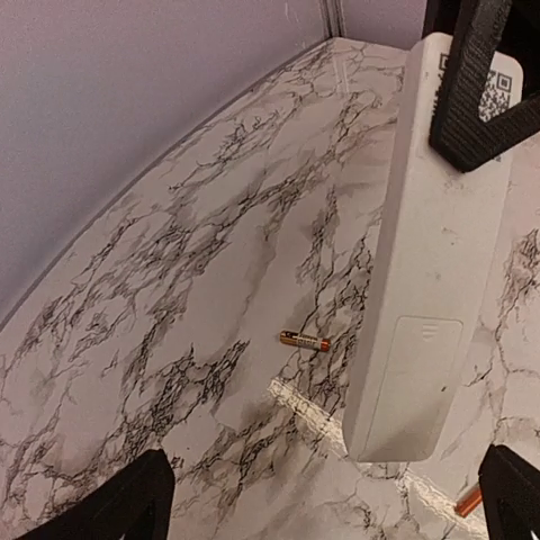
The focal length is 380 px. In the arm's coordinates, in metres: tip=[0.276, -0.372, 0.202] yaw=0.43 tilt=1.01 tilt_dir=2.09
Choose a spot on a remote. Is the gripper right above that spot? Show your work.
Remote: pixel (426, 281)
Spot straight below the gripper: (366, 491)
Gap right in the image ≈ 0.033 m
Gap up in the image ≈ 0.053 m
Image right, in the arm's axes = (cos(yaw), sin(yaw)) = (cos(0.43), sin(0.43)) = (0.909, 0.417)
Image up, in the arm's axes = (-sin(yaw), cos(yaw)) = (-0.417, 0.909)
Move = gap right × image right + gap up × image up = 0.033 × (0.909, 0.417) + 0.053 × (-0.417, 0.909) = (0.008, 0.062) m
Target = tip + move = (0.276, -0.372) + (0.008, 0.062) = (0.284, -0.310) m
Distance to move = √(0.008² + 0.062²) = 0.063 m
Lined up (within 0.02 m)? 0.063 ≥ 0.02, so no
